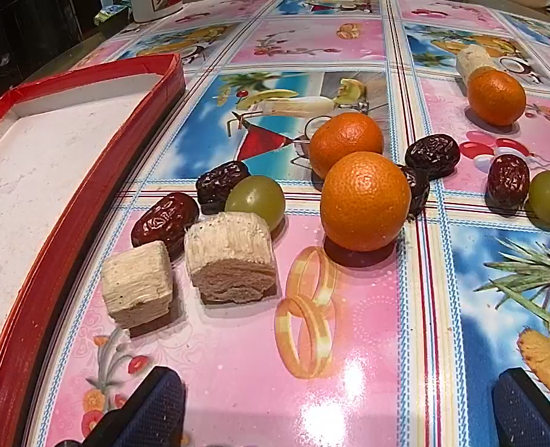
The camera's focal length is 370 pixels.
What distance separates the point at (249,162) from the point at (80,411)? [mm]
139 mm
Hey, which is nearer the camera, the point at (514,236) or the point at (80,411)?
the point at (80,411)
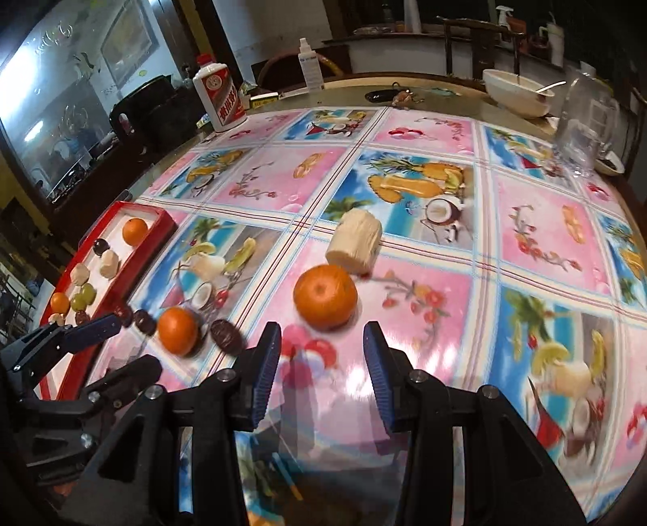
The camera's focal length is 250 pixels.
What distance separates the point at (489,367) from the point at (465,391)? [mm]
61 mm
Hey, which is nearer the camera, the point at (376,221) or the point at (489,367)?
the point at (489,367)
